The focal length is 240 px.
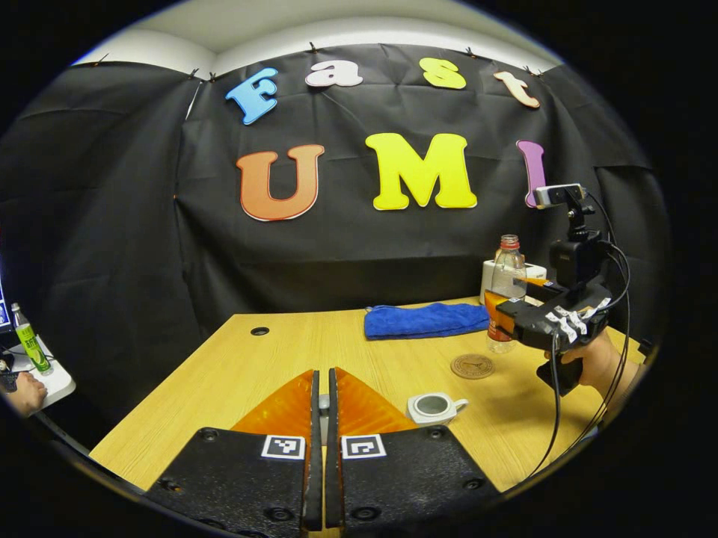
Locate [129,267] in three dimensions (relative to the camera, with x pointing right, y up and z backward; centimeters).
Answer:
(-67.1, 0.7, -45.1)

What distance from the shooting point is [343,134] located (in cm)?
69.1

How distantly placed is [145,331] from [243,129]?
89.3 centimetres

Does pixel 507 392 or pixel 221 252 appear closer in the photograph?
pixel 507 392

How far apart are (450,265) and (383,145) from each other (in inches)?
19.52

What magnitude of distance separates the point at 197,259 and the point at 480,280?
39.41 inches

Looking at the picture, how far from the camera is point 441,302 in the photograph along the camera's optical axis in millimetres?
756

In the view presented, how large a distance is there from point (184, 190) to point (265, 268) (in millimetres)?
468

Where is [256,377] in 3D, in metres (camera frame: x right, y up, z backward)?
(-0.184, -0.231, -0.366)

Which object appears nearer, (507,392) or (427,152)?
(507,392)

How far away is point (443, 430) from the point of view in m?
0.065

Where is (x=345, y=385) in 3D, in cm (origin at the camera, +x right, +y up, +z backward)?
(-0.6, -7.6, -12.1)

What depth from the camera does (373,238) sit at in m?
0.719

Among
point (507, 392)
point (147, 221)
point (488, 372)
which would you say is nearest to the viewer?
point (507, 392)

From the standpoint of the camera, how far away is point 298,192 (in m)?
0.706

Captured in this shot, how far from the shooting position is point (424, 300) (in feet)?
2.507

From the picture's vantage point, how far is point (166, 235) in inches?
23.53

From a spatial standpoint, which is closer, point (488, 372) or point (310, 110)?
point (488, 372)

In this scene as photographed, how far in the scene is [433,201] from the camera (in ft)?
2.324

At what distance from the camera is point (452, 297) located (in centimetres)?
77.2

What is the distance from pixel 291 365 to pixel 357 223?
0.496 metres

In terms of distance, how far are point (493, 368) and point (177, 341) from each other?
91.1cm

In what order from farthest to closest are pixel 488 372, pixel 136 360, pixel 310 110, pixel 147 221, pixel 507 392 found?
pixel 310 110, pixel 147 221, pixel 136 360, pixel 488 372, pixel 507 392
